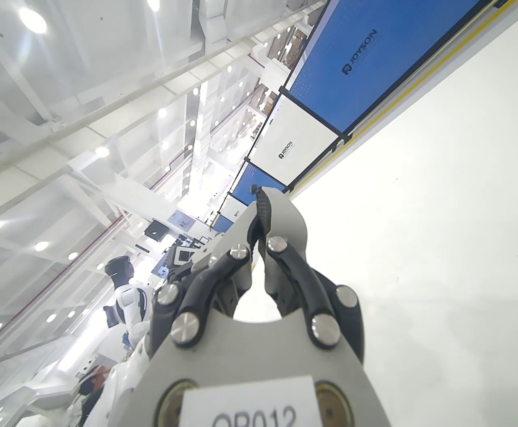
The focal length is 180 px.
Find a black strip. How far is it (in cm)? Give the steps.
Pixel: (283, 89)
Opposite edges: (279, 88), (345, 138)
Size in pixels = √((345 − 279)² + (138 − 88)²) = 83 px
Actual size ≈ 99.5 cm
Distance from the camera = focal length × actual size / size in pixels = 180 × 99.5 / 83 = 215.8 cm
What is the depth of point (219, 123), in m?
7.666
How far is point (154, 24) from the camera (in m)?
4.830
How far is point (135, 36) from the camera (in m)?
4.697
